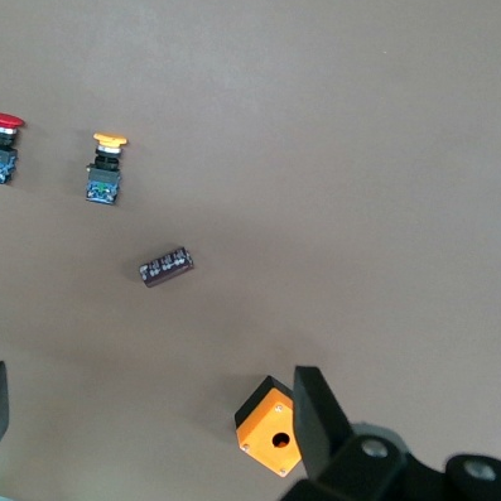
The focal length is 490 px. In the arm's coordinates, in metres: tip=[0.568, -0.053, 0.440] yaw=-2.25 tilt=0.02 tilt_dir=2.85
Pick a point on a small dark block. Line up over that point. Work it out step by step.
Small dark block: at (154, 273)
Spot straight below the gripper: (172, 199)
Error right in the image ≈ -0.022 m
Error up in the image ≈ -0.087 m
Image right, in the arm's axes = (cos(yaw), sin(yaw)) = (cos(-2.25), sin(-2.25)) = (-0.628, -0.778)
Image up, in the arm's axes = (-sin(yaw), cos(yaw)) = (0.778, -0.628)
Move = error right × image right + error up × image up = -0.022 × (-0.628, -0.778) + (-0.087) × (0.778, -0.628) = (-0.054, 0.072) m
New position = tip + move = (0.568, -0.053) + (-0.054, 0.072) = (0.514, 0.019) m
Distance to move = √((-0.054)² + 0.072²) = 0.090 m
Lined up before moving (within 0.02 m)? 0.090 ≥ 0.02, so no
